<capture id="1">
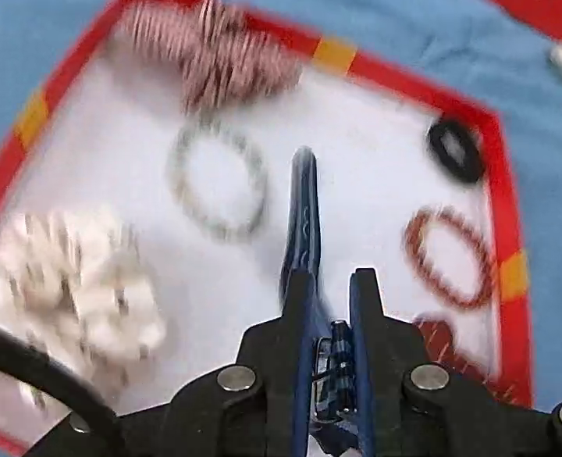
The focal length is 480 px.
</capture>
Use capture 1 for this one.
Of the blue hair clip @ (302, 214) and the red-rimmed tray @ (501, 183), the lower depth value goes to the blue hair clip.
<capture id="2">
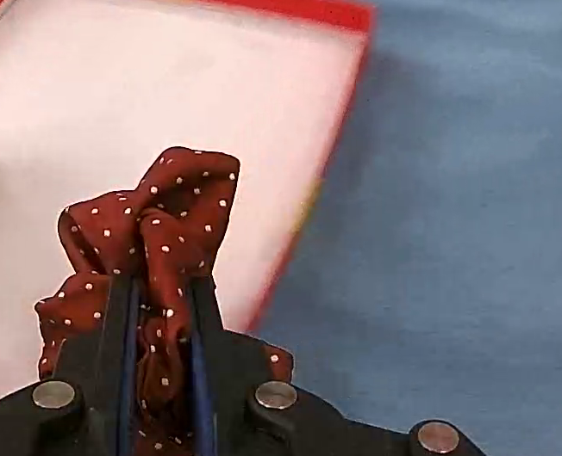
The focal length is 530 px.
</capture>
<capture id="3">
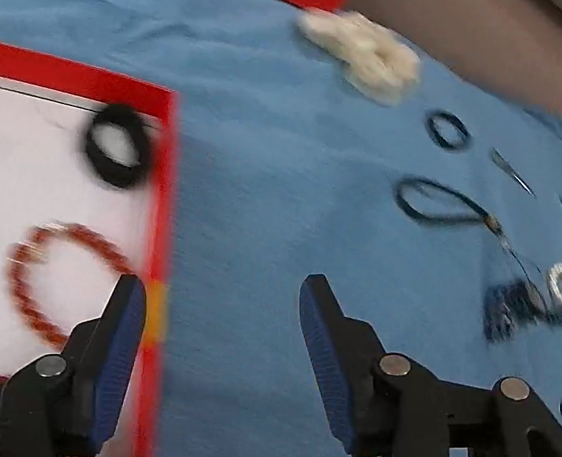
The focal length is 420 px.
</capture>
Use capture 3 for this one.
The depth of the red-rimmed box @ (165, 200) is 180mm.
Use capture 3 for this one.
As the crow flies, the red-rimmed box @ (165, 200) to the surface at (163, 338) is 63mm.
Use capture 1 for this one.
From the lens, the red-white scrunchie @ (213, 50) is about 238mm away.
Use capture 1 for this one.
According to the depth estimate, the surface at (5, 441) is 145mm from the camera.
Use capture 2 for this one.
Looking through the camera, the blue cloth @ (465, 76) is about 265mm away.
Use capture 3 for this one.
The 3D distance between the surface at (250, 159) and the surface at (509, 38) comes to 510mm.
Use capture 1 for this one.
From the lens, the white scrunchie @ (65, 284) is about 170mm away.
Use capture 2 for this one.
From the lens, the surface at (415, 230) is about 232mm away.
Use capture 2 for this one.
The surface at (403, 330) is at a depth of 212mm.
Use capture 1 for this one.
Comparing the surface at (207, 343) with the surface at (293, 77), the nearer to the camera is the surface at (207, 343).
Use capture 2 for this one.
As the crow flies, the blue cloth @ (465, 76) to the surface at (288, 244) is 139mm.
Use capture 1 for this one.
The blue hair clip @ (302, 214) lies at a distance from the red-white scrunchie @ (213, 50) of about 98mm.
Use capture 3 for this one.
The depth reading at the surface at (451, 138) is 386mm.
